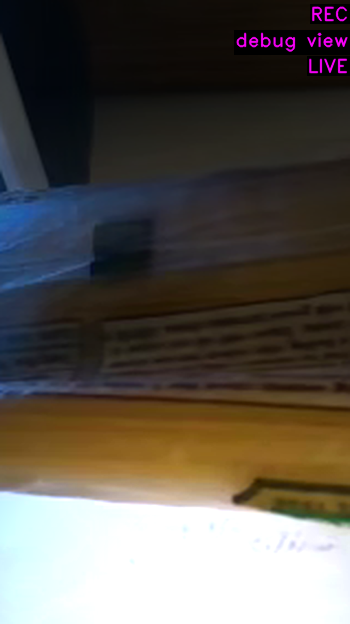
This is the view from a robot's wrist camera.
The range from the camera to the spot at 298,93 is 25.6 centimeters.
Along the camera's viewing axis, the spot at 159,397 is 7.1 centimeters out.
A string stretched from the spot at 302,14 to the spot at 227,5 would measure 2.2 centimeters.
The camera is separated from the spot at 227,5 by 22.3 centimeters.
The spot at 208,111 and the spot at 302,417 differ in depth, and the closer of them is the spot at 302,417.
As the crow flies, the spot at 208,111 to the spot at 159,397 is 20.9 centimeters.
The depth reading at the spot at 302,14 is 22.4 centimeters.
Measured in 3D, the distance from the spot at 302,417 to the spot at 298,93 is 20.8 centimeters.
